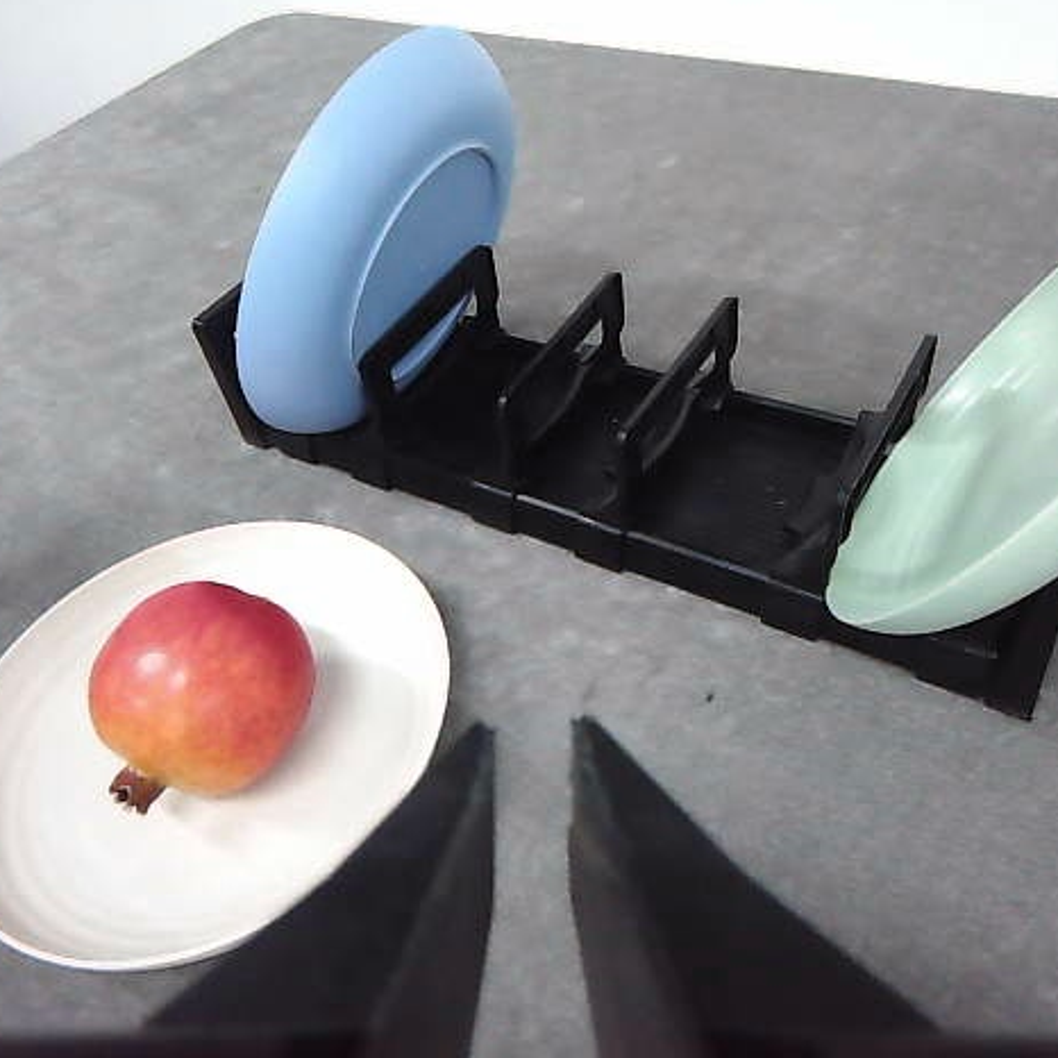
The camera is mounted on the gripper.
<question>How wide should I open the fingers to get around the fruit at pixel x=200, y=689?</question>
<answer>~80 millimetres.</answer>
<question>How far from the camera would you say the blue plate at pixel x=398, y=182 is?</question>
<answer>~422 millimetres.</answer>
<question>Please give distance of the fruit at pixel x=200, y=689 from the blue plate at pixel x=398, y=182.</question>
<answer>~216 millimetres.</answer>
